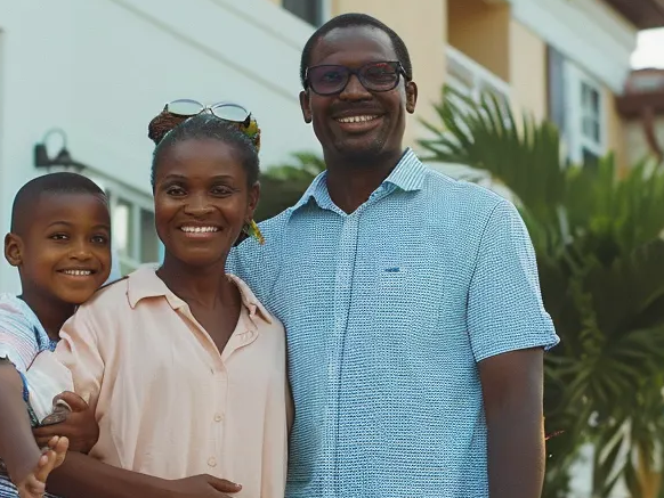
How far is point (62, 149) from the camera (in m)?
8.844
